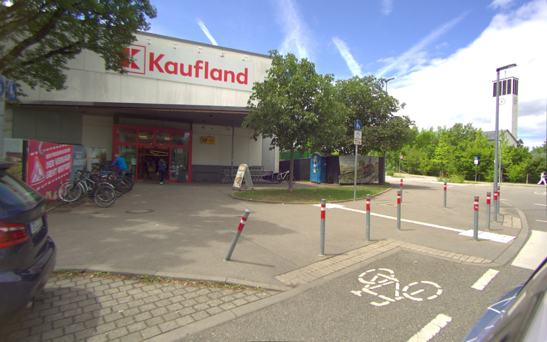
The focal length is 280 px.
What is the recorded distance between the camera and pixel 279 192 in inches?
545

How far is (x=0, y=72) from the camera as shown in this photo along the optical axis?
16.8 ft

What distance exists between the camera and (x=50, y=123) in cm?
1861

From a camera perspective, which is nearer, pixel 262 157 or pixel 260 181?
pixel 260 181

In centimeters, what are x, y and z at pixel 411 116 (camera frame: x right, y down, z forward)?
(919, -317, 1836)

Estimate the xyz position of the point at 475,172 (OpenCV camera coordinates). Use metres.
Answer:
(27.99, 0.65, 38.53)

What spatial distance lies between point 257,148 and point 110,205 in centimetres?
1502

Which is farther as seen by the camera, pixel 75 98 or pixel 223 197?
pixel 75 98

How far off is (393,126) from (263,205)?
12.0 metres

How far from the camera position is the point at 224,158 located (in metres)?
22.7

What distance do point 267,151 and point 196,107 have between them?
27.5 ft

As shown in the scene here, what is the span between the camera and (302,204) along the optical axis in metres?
10.4

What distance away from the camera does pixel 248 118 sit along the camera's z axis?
14923 mm

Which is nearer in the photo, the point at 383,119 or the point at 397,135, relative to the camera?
the point at 383,119

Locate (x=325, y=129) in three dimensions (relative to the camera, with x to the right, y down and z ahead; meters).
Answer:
(2.69, -1.79, 13.64)

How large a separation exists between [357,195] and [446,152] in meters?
39.2

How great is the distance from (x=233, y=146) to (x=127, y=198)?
9.34 meters

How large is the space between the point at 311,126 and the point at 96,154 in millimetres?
11963

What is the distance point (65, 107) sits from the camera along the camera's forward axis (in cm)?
1765

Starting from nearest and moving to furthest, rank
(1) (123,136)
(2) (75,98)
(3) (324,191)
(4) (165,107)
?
(3) (324,191) < (4) (165,107) < (2) (75,98) < (1) (123,136)

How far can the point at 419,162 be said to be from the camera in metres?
47.0

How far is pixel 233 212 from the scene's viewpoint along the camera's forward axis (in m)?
8.58

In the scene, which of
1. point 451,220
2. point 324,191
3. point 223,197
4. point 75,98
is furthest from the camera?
point 75,98
